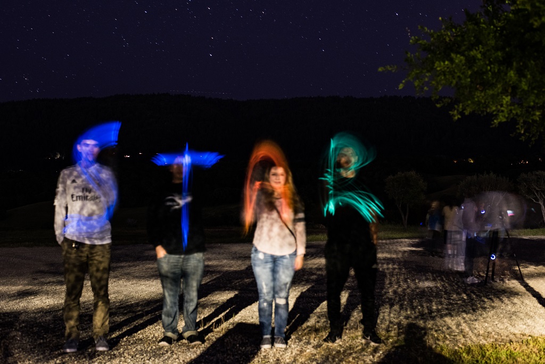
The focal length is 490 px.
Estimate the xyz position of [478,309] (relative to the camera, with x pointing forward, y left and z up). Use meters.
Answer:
(7.89, -3.28, -2.03)

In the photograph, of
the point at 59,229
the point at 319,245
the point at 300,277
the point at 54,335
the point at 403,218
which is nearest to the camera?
the point at 59,229

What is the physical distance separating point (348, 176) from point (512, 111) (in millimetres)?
2770

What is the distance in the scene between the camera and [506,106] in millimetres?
6586

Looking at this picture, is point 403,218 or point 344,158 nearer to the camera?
point 344,158

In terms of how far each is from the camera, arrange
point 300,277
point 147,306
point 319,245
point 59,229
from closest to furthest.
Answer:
point 59,229 → point 147,306 → point 300,277 → point 319,245

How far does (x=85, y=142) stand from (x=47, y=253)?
14.3 meters

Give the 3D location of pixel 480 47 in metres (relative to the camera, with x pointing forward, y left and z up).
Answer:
(6.41, -2.70, 1.75)

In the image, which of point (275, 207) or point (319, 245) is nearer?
point (275, 207)

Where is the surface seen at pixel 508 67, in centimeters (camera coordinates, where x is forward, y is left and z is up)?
(664, -316, 154)

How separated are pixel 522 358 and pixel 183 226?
409cm

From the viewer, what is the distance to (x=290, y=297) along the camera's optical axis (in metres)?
8.95

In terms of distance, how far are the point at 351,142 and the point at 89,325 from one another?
4.37m

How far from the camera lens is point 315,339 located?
616 centimetres

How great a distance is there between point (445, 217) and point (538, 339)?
5.14m

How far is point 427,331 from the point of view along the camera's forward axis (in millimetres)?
6551

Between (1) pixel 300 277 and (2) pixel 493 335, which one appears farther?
(1) pixel 300 277

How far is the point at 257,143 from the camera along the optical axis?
538 cm

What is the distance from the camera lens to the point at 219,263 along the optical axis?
14664mm

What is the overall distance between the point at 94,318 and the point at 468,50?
5.80m

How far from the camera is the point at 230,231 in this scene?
3031cm

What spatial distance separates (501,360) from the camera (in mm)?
5516

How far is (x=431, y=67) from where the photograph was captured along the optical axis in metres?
7.05
